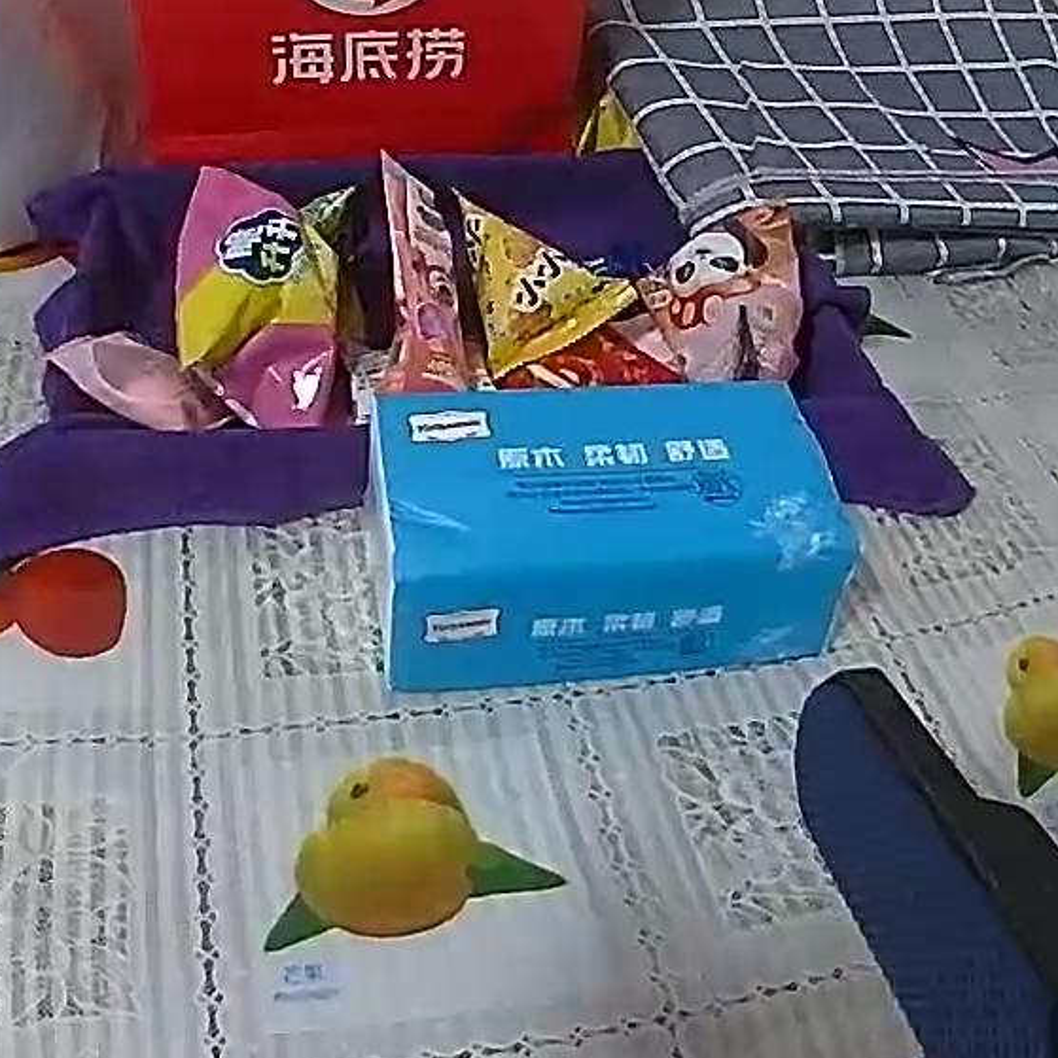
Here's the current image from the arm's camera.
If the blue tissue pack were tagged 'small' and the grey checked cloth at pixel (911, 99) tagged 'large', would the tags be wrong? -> no
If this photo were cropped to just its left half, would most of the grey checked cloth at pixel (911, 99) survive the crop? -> no
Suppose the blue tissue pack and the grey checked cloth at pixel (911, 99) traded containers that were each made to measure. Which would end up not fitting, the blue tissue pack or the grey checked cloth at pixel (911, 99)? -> the grey checked cloth
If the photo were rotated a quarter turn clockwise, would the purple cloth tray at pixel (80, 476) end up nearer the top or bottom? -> top
